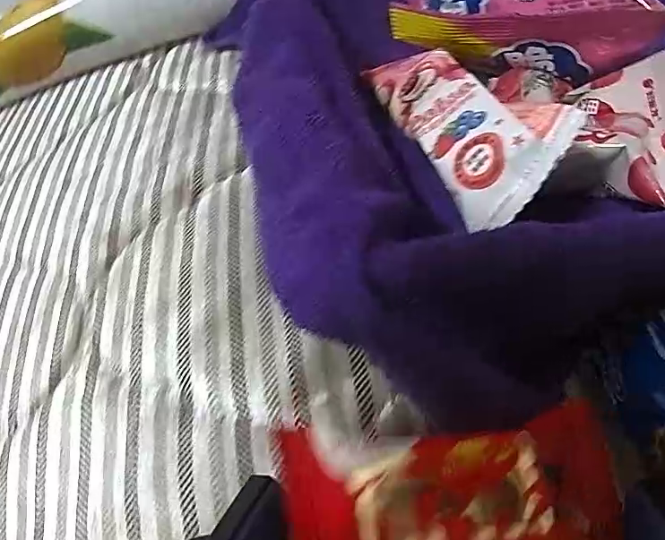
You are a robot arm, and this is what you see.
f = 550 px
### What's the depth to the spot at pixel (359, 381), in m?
Roughly 0.135 metres.

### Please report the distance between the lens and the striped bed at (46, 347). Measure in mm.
Estimated at 162 millimetres.

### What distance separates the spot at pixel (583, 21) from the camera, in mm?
The depth is 156 millimetres.

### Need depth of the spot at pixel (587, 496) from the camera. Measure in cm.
The camera is 9.0 centimetres from the spot at pixel (587, 496).

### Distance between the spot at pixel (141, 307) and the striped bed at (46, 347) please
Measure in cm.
~3.7 centimetres

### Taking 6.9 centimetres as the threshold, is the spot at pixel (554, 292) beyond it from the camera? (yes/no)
Yes

